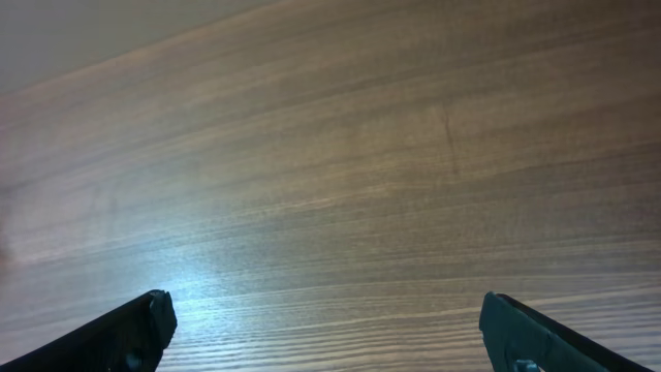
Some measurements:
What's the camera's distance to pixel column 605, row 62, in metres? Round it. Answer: 0.35 metres
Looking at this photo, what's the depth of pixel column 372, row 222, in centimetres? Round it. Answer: 34 centimetres
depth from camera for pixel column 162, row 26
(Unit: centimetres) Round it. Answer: 57 centimetres
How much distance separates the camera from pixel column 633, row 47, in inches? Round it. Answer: 14 inches
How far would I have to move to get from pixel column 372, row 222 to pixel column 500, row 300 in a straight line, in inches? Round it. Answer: 10 inches
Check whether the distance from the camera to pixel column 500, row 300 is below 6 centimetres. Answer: no
